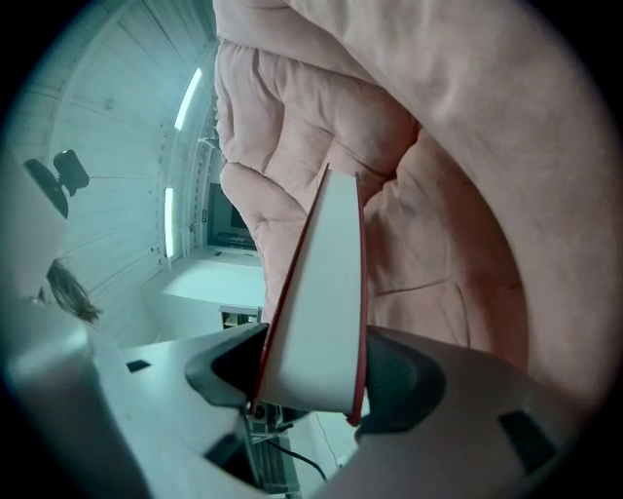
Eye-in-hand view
**Question:** Looking at this photo, what's the depth of the point at (283,260)? Tell me briefly.
**Answer:** It's roughly 0.386 m from the lens.

**Question:** I'd like the distance from the camera to the point at (397,318). Tell me briefly.
**Answer:** 0.202 m.

**Question:** What is the direct line distance between the point at (283,260) and the point at (322,252)? Tell me briefly.
**Answer:** 0.297 m

**Question:** Please report the distance between the lens and the point at (449,236). Tell me briefly.
**Answer:** It's 0.124 m away.

**Question:** Camera-wise, the point at (417,139) or the point at (322,252), which is closer? Tell me briefly.
**Answer:** That's the point at (322,252).

**Question:** Which object, the point at (195,186) or the point at (289,353), has more distance to the camera? Tell me briefly.
**Answer:** The farther one is the point at (195,186).

**Question:** I'm wondering how far the point at (289,353) is from the point at (195,186). Tell me briefly.
**Answer:** Best guess: 4.364 m.

